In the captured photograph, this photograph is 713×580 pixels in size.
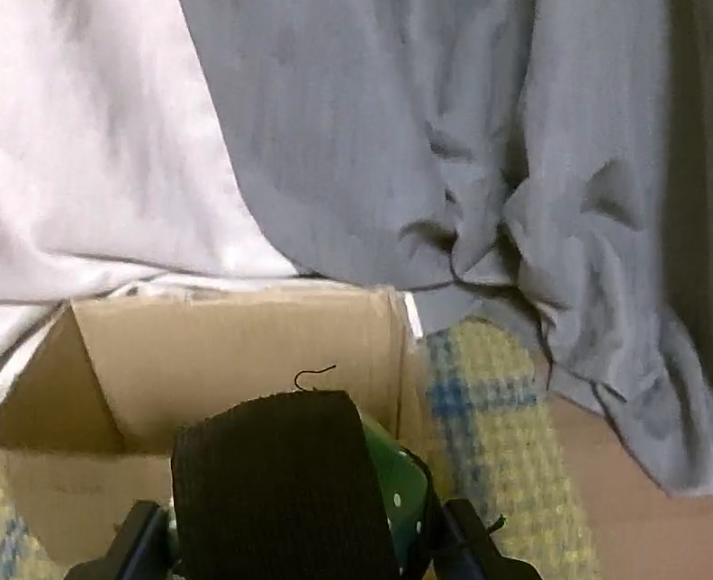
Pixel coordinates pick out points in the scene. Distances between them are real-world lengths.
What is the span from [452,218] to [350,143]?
11.3 cm

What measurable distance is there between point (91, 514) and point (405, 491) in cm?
22.1

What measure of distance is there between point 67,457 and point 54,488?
2.9 cm

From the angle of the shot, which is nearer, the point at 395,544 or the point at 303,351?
the point at 395,544

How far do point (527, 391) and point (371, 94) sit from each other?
0.292 metres

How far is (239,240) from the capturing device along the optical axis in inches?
20.99

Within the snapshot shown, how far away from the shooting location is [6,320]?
17.93 inches

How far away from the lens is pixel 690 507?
0.372 m

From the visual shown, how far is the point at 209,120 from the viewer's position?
1.562 ft

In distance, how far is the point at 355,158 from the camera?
42.6cm

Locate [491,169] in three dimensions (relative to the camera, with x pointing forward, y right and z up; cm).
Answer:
(45.7, 11.5, 10.4)

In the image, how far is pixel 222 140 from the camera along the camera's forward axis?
487 millimetres

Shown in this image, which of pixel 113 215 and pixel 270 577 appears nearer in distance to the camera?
pixel 270 577

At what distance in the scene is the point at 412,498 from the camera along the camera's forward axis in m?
0.102

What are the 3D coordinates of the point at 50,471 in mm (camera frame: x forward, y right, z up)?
(230, -148, -85)

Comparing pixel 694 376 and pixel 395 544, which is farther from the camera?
pixel 694 376

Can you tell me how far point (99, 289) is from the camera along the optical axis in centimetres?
50.4
